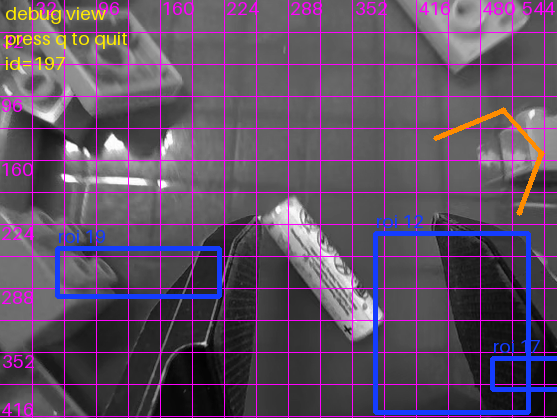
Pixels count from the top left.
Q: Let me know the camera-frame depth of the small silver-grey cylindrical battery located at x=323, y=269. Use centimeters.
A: 12 cm
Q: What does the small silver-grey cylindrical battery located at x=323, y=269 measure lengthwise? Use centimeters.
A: 5 cm
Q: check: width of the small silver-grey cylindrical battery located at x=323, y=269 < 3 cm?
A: yes
